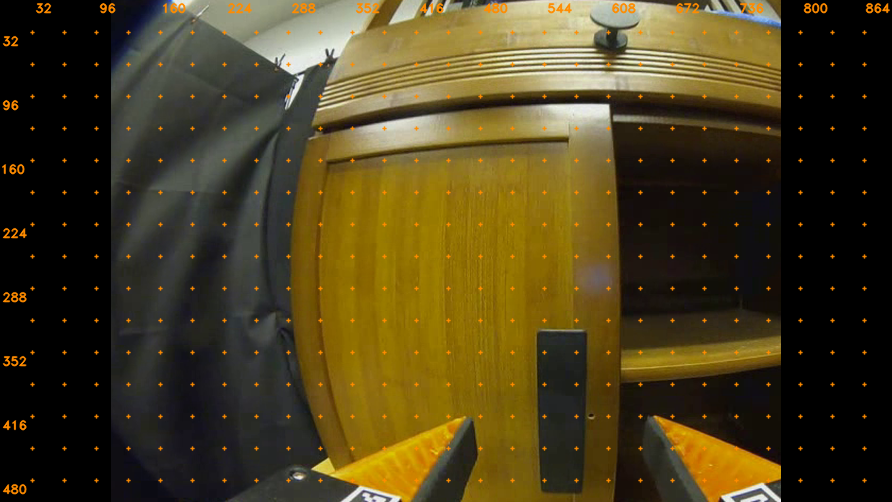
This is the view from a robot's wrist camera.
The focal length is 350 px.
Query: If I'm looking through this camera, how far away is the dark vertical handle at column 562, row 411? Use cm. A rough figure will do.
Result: 17cm
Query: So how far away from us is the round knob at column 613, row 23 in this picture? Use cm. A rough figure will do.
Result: 18cm
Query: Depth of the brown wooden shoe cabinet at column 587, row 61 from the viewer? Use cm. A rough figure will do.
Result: 22cm
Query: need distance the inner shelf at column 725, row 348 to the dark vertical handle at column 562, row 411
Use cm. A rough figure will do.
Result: 17cm
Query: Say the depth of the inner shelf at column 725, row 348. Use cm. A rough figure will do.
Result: 21cm
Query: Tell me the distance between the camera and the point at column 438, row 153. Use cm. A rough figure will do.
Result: 26cm
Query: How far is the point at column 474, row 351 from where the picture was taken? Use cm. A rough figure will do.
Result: 23cm
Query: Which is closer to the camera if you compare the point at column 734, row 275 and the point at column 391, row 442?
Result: The point at column 391, row 442
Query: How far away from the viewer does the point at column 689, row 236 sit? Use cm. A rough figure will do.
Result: 46cm
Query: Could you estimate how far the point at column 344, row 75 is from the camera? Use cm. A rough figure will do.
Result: 31cm
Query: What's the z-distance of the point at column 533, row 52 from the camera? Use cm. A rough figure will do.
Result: 24cm
